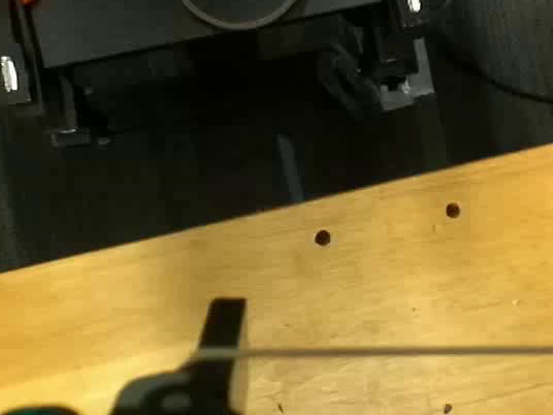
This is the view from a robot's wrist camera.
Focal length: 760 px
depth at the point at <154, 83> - 113 cm
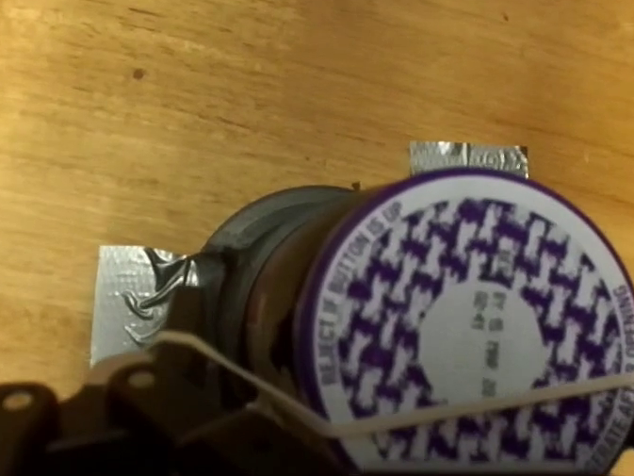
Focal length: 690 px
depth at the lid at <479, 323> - 12 cm
